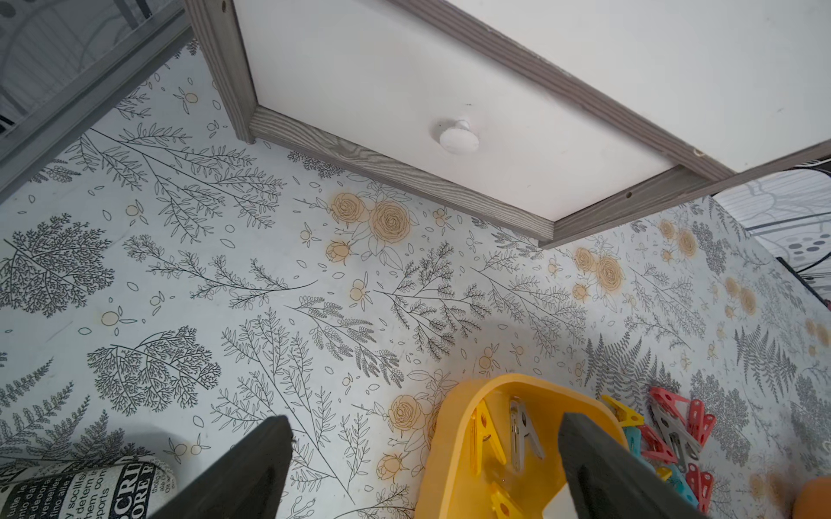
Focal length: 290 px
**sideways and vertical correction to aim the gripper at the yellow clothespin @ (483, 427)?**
5.4 cm to the right and 15.0 cm down

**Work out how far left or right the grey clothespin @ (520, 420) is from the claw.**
9.3 cm to the right

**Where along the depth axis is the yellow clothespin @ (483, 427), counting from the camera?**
about 25.6 cm

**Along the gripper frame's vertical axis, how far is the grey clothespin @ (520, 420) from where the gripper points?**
16.0 cm down

